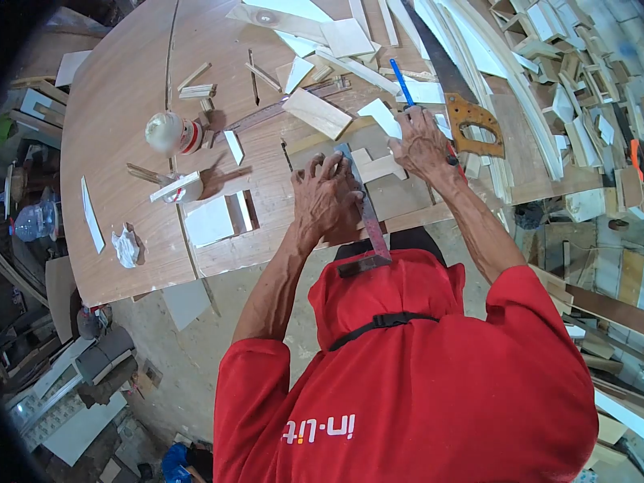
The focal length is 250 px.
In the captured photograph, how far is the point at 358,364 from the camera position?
10.09 inches

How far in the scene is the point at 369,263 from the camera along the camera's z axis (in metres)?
0.50

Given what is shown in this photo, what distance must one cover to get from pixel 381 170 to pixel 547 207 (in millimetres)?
1373

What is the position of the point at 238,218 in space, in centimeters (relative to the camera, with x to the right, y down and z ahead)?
(-17.6, -4.8, 49.9)

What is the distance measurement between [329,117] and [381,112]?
0.10m

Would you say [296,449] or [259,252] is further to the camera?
[259,252]

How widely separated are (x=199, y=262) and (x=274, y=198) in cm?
24.9

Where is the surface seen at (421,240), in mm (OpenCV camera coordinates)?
(294, -3, 697)

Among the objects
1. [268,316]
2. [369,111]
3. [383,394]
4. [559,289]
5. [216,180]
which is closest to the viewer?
[383,394]

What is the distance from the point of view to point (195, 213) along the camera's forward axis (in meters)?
0.49

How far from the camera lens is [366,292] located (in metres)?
0.42

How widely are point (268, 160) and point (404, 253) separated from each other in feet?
1.19

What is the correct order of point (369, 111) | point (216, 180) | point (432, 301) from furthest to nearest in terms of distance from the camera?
point (216, 180)
point (369, 111)
point (432, 301)

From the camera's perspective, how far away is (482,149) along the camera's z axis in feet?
1.30

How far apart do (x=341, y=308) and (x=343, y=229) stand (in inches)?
5.97

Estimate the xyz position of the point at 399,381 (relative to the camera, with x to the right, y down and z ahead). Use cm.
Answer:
(7.1, 13.4, 20.0)

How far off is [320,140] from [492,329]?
1.434 ft

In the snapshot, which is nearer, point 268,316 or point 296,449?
point 296,449

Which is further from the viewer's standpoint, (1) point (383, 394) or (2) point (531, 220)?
(2) point (531, 220)

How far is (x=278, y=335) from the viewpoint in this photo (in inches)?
13.67

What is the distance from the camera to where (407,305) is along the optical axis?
375 mm

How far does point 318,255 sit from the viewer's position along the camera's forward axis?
1.26m

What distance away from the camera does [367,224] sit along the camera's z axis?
472 millimetres
